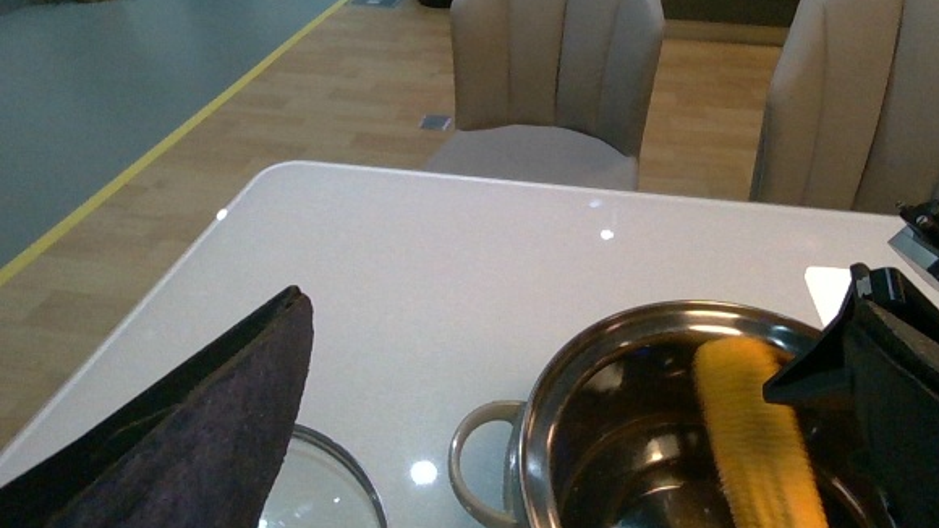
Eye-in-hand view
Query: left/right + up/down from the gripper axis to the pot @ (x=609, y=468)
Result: 1.9 inches to the right, then 11.2 inches down
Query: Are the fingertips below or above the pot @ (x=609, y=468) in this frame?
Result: above
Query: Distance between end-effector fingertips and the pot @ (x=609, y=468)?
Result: ~13.3 inches
